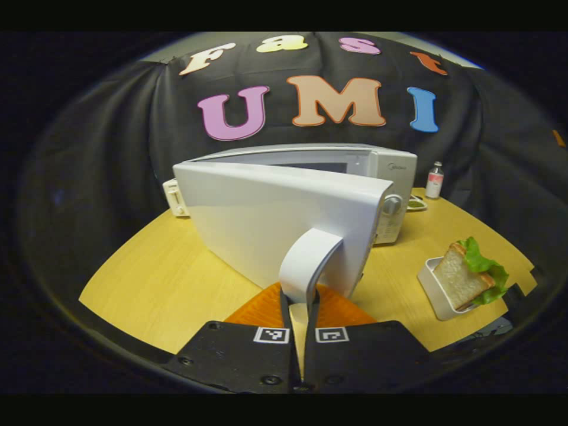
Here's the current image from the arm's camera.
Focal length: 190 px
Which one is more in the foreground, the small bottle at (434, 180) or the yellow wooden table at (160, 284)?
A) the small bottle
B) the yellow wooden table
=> B
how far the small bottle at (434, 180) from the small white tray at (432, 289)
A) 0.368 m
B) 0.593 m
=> B
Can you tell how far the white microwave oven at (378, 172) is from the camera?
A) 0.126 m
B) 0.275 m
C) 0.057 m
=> B
